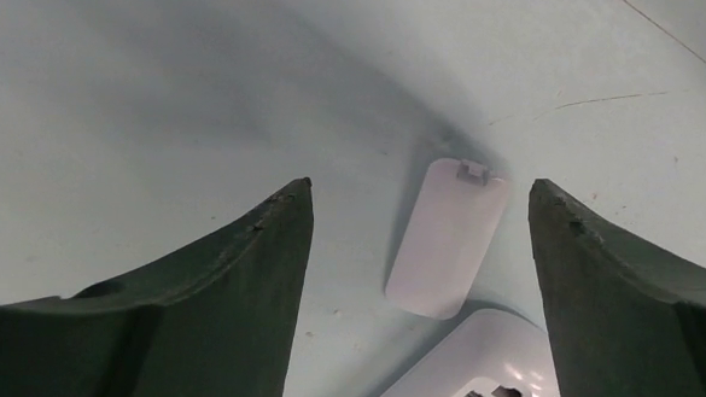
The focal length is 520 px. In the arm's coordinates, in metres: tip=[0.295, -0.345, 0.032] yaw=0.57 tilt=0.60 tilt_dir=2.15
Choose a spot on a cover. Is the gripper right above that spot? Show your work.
Cover: at (447, 239)
Where the gripper would land: (423, 169)
Offset right in the picture ≈ 0.007 m
Offset up in the picture ≈ -0.026 m
Picture right, in the arm's axes = (cos(yaw), sin(yaw)) = (cos(0.57), sin(0.57)) = (0.842, 0.540)
Picture up, in the arm's axes = (-sin(yaw), cos(yaw)) = (-0.540, 0.842)
Move = offset right · picture right + offset up · picture up = 0.007 · (0.842, 0.540) + (-0.026) · (-0.540, 0.842) = (0.020, -0.018) m
Target = tip + move = (0.295, -0.345) + (0.020, -0.018) = (0.315, -0.363) m
Length of the move = √(0.020² + (-0.018)²) = 0.027 m
Lined up (within 0.02 m)? 0.027 ≥ 0.02, so no
